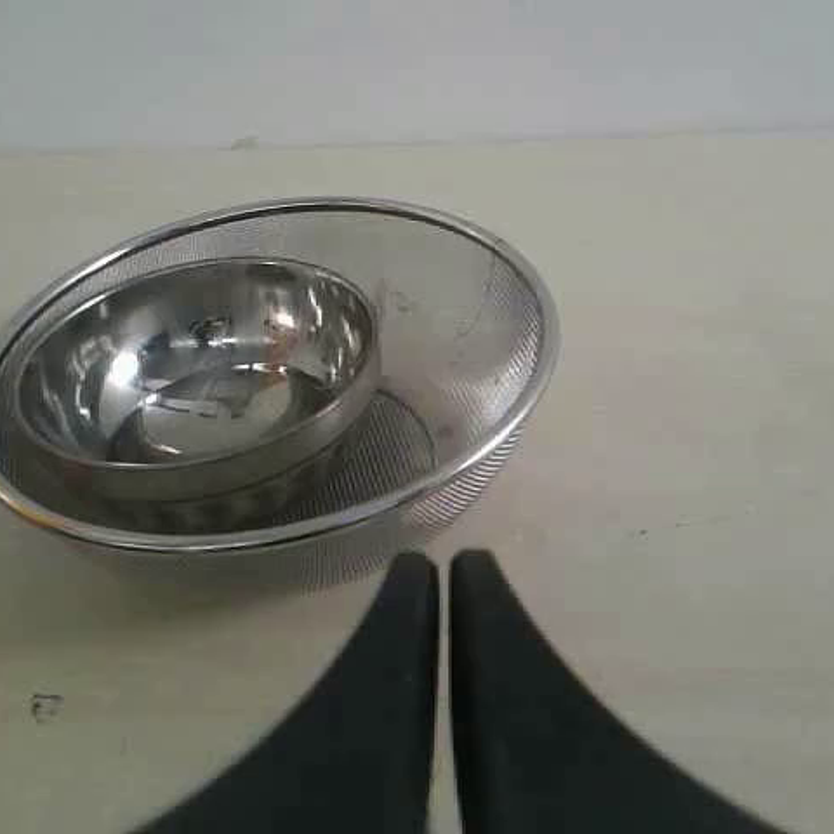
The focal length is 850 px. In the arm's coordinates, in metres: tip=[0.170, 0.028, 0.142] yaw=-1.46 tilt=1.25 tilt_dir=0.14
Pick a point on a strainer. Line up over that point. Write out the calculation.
Strainer: pixel (466, 317)
Where the gripper would land: below the image
Gap right in the image ≈ 0.000 m
Gap up in the image ≈ 0.220 m
Image right, in the arm's axes = (cos(yaw), sin(yaw)) = (cos(-1.46), sin(-1.46)) = (0.111, -0.994)
Image up, in the arm's axes = (-sin(yaw), cos(yaw)) = (0.994, 0.111)
Move = gap right × image right + gap up × image up = 0.000 × (0.111, -0.994) + 0.220 × (0.994, 0.111) = (0.219, 0.024) m
New position = tip + move = (0.170, 0.028) + (0.219, 0.024) = (0.389, 0.052) m
Length of the move = √(0.219² + 0.024²) = 0.220 m
Already lined up (within 0.02 m)? 0.220 ≥ 0.02, so no
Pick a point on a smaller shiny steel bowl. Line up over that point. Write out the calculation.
Smaller shiny steel bowl: pixel (207, 377)
Where the gripper would land: below the image
Gap right in the image ≈ -0.102 m
Gap up in the image ≈ 0.188 m
Image right, in the arm's axes = (cos(yaw), sin(yaw)) = (cos(-1.46), sin(-1.46)) = (0.111, -0.994)
Image up, in the arm's axes = (-sin(yaw), cos(yaw)) = (0.994, 0.111)
Move = gap right × image right + gap up × image up = -0.102 × (0.111, -0.994) + 0.188 × (0.994, 0.111) = (0.176, 0.122) m
New position = tip + move = (0.170, 0.028) + (0.176, 0.122) = (0.346, 0.150) m
Length of the move = √(0.176² + 0.122²) = 0.214 m
Already lined up (within 0.02 m)? 0.214 ≥ 0.02, so no
